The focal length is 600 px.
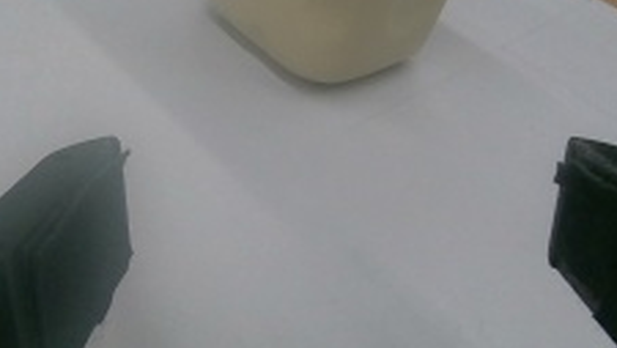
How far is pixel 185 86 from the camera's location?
0.217 metres

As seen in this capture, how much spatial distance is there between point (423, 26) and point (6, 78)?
0.159 m

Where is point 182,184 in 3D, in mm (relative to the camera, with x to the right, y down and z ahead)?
(-39, 3, 181)

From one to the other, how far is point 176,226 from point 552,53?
24.6 cm

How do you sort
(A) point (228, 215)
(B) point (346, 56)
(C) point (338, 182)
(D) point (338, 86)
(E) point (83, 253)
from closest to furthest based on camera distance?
1. (E) point (83, 253)
2. (A) point (228, 215)
3. (C) point (338, 182)
4. (B) point (346, 56)
5. (D) point (338, 86)

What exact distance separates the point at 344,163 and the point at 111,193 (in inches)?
5.07

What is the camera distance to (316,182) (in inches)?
7.85

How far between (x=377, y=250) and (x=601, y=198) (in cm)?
10.2

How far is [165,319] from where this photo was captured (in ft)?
0.485

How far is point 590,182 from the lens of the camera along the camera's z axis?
8.9 centimetres

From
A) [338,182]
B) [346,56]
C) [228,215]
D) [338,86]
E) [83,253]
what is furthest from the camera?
[338,86]

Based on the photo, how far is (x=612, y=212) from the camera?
85mm

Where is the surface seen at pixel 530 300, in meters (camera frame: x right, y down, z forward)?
(0.069, 0.039, 0.187)

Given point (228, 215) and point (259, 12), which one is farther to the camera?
point (259, 12)

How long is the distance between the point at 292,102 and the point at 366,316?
9.4 cm

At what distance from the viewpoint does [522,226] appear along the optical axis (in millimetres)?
213

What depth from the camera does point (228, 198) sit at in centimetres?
18.3

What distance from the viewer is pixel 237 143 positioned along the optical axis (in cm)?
20.2

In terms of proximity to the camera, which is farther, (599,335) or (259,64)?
(259,64)

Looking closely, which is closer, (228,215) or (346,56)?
(228,215)

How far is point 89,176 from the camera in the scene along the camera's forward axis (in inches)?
3.25

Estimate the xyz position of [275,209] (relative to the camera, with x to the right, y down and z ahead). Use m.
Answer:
(-0.010, 0.011, 0.185)
